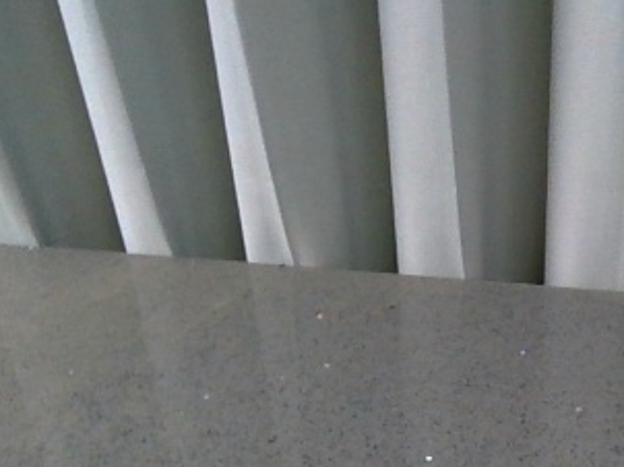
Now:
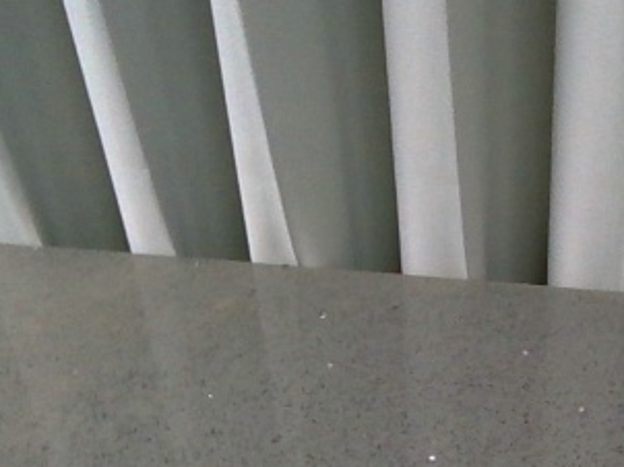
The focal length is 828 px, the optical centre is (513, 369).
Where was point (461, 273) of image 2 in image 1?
[458, 273]
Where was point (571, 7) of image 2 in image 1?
[567, 6]
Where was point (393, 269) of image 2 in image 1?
[390, 269]
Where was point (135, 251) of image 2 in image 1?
[131, 251]
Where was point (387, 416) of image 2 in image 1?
[384, 416]
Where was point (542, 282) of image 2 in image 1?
[539, 281]
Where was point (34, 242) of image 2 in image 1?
[29, 243]
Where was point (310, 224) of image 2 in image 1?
[307, 224]
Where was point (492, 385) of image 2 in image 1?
[489, 385]
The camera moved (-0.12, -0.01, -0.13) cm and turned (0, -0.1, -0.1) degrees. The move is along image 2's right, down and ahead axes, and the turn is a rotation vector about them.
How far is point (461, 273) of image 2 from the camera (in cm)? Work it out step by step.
Match in image 1: (458, 273)
Lens distortion: small
Corrected for the turn = (458, 273) rotated by (0, 0.1, 0.1) degrees = (460, 273)
Disparity in x = 460 - 461 = -1 px, too small to triangulate
Estimated depth ≈ 70.7 cm
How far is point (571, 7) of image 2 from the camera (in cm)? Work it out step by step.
Match in image 1: (567, 6)
Lens distortion: small
Corrected for the turn = (567, 6) rotated by (0, 0.1, 0.1) degrees = (569, 6)
Disparity in x = 569 - 571 = -2 px, too small to triangulate
Estimated depth ≈ 57.8 cm
